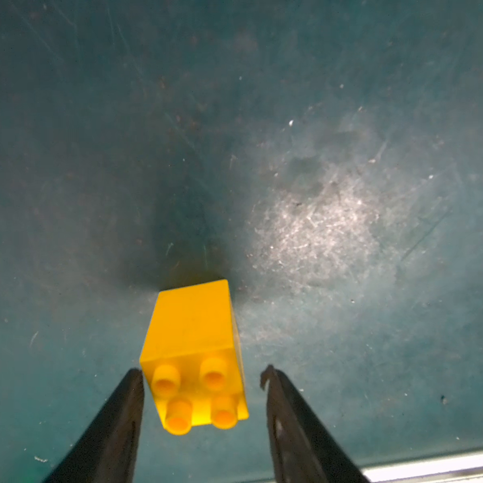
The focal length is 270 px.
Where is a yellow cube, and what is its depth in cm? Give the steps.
Position in the image: (190, 356)
Endpoints: (142, 370), (240, 351)
Apparent span = sqrt((240 - 142)**2 + (370 - 351)**2) = 100 px
Actual span ~ 3.1 cm
Depth = focal length * actual span / apparent span = 270 * 3.1 / 100 = 8.4 cm
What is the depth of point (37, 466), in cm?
16.8
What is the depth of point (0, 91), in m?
0.096
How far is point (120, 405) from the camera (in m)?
0.076
